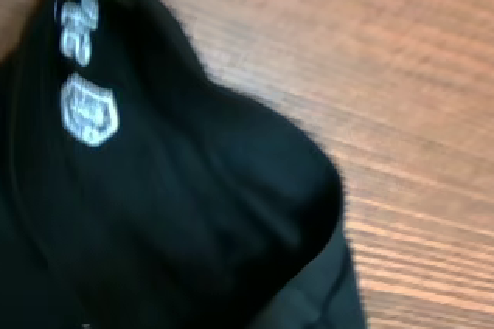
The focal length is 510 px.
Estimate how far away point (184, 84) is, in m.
0.154
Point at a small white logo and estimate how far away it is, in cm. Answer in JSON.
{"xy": [89, 117], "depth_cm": 14.5}
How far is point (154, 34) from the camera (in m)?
0.149
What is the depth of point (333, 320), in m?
0.177
